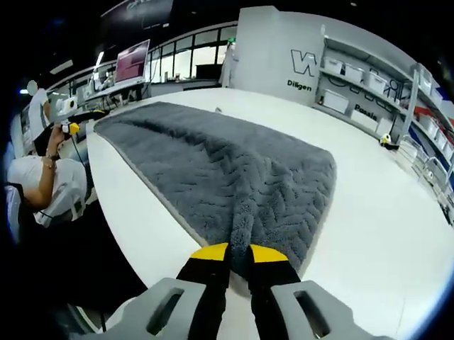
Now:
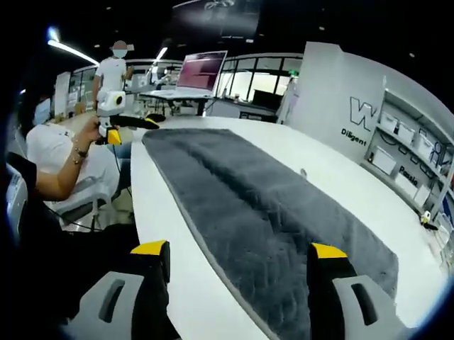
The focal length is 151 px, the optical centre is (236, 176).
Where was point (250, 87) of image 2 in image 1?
[191, 64]
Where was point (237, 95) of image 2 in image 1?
[177, 75]
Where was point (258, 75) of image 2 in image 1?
[197, 51]
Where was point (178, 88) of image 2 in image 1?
[116, 84]
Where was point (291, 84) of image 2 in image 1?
[229, 51]
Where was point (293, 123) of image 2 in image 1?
[237, 86]
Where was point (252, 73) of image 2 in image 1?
[191, 50]
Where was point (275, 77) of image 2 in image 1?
[214, 48]
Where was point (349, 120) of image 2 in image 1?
[293, 71]
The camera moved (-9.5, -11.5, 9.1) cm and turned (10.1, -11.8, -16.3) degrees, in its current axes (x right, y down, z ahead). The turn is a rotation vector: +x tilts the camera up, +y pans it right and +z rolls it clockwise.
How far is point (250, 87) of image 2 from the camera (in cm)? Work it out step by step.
Same point in image 1: (191, 64)
Lens distortion: too large to triangulate
Depth ≈ 414.7 cm
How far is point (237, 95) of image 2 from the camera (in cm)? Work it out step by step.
Same point in image 1: (177, 75)
Lens distortion: too large to triangulate
Depth ≈ 237.5 cm
